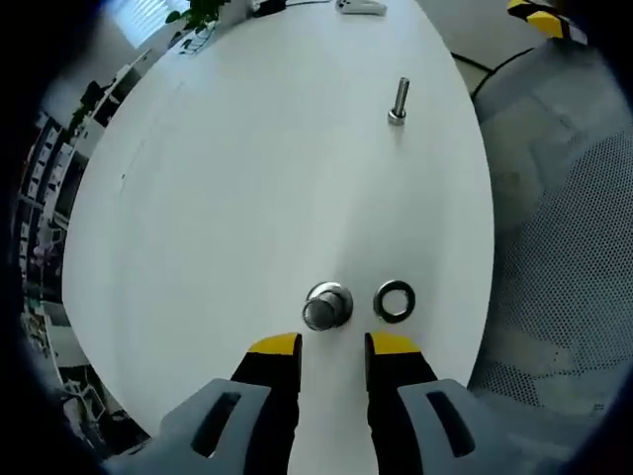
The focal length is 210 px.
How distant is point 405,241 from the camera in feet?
0.58

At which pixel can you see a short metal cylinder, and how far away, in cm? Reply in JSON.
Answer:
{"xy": [325, 306], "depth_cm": 10.7}

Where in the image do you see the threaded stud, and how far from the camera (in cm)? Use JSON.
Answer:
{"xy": [398, 100], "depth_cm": 16.9}

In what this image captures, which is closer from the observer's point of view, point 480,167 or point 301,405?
point 301,405

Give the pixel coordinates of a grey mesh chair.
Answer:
(564, 257)

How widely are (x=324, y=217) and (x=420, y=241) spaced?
9.0 centimetres

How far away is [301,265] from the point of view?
0.18 metres

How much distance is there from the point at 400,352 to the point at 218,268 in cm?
18.2

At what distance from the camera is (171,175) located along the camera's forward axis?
0.735 feet

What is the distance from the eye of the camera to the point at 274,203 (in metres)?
0.20

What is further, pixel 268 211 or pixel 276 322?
pixel 268 211

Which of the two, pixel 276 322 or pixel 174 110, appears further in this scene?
pixel 174 110

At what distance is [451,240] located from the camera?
174 millimetres

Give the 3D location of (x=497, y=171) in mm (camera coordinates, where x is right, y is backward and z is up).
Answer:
(210, -187, 87)

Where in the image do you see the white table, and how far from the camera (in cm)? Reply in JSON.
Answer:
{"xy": [247, 178], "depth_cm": 20.6}

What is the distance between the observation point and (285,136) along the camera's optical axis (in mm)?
213

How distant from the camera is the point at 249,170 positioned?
8.19 inches

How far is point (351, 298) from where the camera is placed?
0.567 feet

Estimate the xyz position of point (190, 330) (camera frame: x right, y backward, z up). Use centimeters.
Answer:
(-15.4, -17.9, -9.8)

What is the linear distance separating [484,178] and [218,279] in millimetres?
308

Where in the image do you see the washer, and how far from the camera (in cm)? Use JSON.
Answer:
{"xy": [395, 301], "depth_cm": 16.9}

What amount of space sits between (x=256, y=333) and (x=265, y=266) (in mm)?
65
